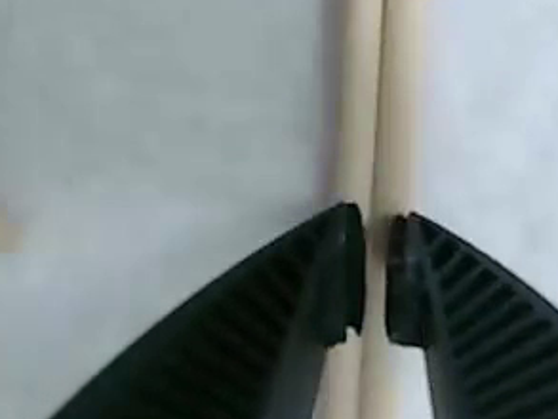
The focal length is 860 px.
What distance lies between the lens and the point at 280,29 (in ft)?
0.385

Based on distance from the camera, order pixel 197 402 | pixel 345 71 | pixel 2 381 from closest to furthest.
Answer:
pixel 197 402 < pixel 345 71 < pixel 2 381

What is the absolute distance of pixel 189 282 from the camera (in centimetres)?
13.4

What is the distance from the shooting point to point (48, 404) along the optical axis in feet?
0.474

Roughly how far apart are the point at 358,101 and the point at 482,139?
19 millimetres

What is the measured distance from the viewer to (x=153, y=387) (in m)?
0.099

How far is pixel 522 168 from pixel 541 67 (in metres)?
0.015

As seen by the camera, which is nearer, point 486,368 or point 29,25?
point 486,368

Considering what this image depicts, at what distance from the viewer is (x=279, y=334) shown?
0.106 m

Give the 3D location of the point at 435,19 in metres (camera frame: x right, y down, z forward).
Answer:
(0.021, -0.026, 0.115)

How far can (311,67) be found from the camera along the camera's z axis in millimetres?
119

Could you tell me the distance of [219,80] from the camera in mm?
121

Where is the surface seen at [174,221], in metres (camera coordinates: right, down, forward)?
(-0.015, 0.002, 0.130)

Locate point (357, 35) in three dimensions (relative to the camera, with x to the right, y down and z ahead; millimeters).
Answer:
(10, -24, 116)

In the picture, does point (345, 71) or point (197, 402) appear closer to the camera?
point (197, 402)

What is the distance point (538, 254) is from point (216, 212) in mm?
48

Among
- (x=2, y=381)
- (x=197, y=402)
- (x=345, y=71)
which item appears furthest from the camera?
(x=2, y=381)

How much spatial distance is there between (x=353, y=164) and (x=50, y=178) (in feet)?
0.141

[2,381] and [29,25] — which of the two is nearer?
[29,25]

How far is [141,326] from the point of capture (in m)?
0.137

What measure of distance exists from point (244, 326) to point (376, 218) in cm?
3.0

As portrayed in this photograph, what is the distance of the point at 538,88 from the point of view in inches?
4.62

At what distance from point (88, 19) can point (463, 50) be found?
0.168 ft
